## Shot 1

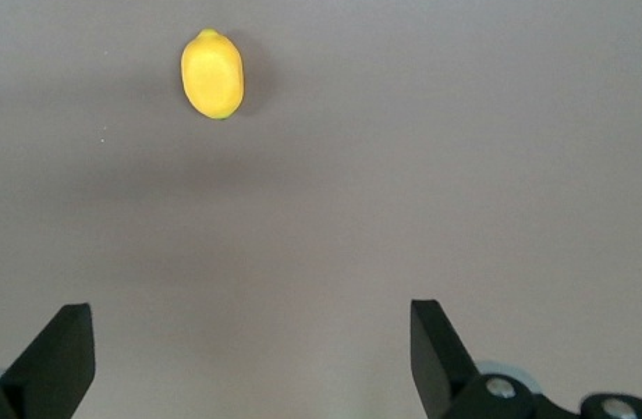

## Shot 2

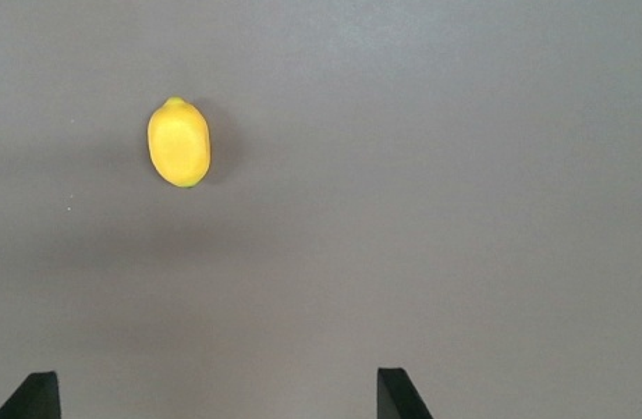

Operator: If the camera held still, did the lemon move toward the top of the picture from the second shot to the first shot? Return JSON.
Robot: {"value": "yes"}
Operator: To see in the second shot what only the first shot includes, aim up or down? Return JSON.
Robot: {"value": "down"}
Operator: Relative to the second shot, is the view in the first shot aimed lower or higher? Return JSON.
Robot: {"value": "lower"}
